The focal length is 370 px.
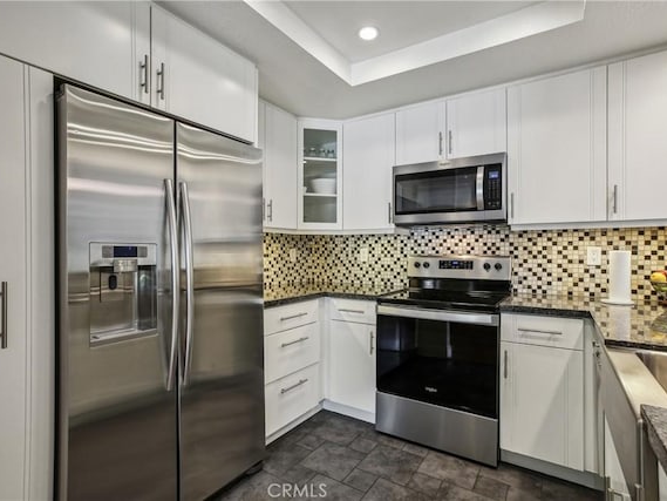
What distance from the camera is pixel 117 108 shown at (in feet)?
4.46

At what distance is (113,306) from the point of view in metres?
1.36

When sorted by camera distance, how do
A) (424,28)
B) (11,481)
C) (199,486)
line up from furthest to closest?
(424,28)
(199,486)
(11,481)

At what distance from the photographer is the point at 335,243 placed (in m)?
3.30

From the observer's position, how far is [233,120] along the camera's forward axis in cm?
191

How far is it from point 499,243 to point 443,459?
143 centimetres

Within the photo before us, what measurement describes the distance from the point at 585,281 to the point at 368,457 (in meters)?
1.71

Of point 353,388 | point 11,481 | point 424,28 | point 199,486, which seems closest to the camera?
point 11,481

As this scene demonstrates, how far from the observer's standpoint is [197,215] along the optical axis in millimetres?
1634

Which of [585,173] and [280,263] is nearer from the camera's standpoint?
[585,173]

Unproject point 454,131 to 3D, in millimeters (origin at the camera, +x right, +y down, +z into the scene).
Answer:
(808, -792, 2418)

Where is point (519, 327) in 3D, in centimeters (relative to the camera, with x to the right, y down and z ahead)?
(101, 42, 194)

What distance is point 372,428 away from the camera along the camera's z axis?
2445 mm

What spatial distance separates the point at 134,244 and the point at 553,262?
239 centimetres

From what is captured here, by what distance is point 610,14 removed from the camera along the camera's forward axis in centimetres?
161

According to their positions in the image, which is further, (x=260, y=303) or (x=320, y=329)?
(x=320, y=329)

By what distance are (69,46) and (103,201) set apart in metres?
0.54

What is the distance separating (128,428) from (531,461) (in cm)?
199

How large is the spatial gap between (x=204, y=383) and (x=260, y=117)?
1718 millimetres

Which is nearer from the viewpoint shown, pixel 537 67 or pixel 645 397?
pixel 645 397

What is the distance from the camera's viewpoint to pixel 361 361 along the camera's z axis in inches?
98.6

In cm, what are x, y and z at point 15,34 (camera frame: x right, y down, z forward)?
(-99, -67, 117)

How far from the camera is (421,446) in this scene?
7.27 feet
